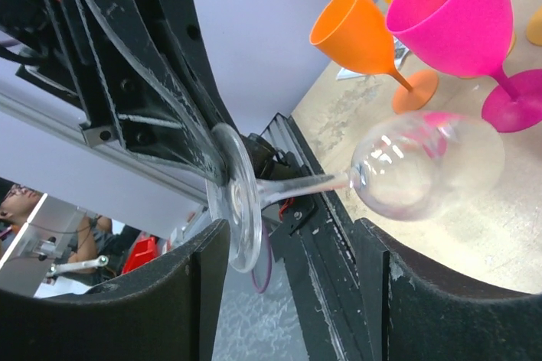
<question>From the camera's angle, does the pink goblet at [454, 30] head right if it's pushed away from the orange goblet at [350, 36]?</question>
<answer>Yes.</answer>
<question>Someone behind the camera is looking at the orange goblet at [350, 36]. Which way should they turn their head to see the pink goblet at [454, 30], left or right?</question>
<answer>Right.</answer>
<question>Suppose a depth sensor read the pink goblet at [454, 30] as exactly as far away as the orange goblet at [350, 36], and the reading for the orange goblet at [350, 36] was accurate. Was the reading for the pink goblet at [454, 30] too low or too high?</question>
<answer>Too high.</answer>
